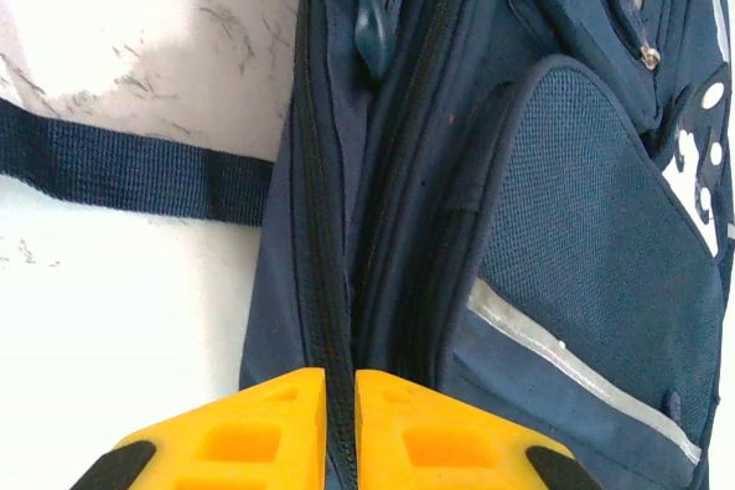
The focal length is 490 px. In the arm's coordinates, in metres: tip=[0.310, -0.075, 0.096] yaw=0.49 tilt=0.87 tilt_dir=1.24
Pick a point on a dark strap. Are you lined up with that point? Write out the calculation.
Dark strap: at (74, 161)
Where the gripper would land if lowered straight down: (172, 337)
Offset right in the picture ≈ -0.031 m
Offset up in the picture ≈ 0.055 m
Picture right, in the arm's axes = (cos(yaw), sin(yaw)) = (cos(0.49), sin(0.49)) = (0.882, 0.471)
Picture up, in the arm's axes = (-sin(yaw), cos(yaw)) = (-0.471, 0.882)
Move = offset right × picture right + offset up × picture up = -0.031 × (0.882, 0.471) + 0.055 × (-0.471, 0.882) = (-0.053, 0.034) m
Target = tip + move = (0.310, -0.075) + (-0.053, 0.034) = (0.257, -0.041) m
Length of the move = √((-0.053)² + 0.034²) = 0.063 m
Lined up (within 0.02 m)? 0.063 ≥ 0.02, so no
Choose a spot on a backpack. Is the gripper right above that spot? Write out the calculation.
Backpack: at (493, 202)
Where the gripper would land if lowered straight down: (172, 337)
Offset right in the picture ≈ 0.062 m
Offset up in the picture ≈ 0.043 m
Picture right, in the arm's axes = (cos(yaw), sin(yaw)) = (cos(0.49), sin(0.49)) = (0.882, 0.471)
Picture up, in the arm's axes = (-sin(yaw), cos(yaw)) = (-0.471, 0.882)
Move = offset right × picture right + offset up × picture up = 0.062 × (0.882, 0.471) + 0.043 × (-0.471, 0.882) = (0.034, 0.067) m
Target = tip + move = (0.310, -0.075) + (0.034, 0.067) = (0.344, -0.008) m
Length of the move = √(0.034² + 0.067²) = 0.075 m
Lined up (within 0.02 m)? 0.075 ≥ 0.02, so no
